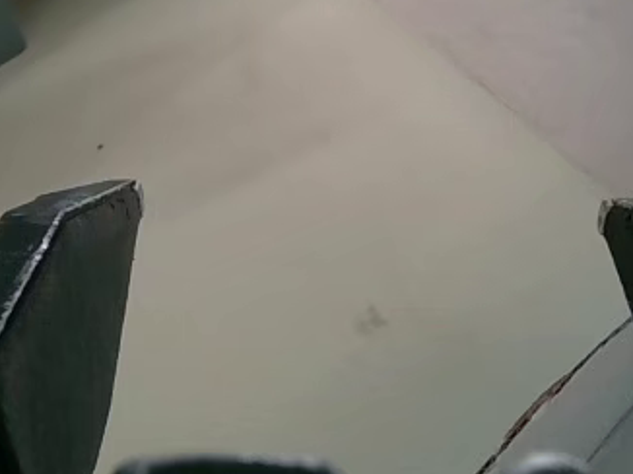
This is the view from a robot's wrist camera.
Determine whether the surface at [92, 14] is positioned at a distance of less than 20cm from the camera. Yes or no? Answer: No
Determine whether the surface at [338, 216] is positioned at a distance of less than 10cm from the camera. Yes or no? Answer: No
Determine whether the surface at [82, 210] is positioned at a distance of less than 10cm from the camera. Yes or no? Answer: Yes
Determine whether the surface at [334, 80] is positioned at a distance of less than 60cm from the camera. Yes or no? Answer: Yes
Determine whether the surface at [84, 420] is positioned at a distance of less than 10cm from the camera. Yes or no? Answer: Yes
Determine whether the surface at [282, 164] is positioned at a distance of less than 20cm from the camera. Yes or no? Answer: No
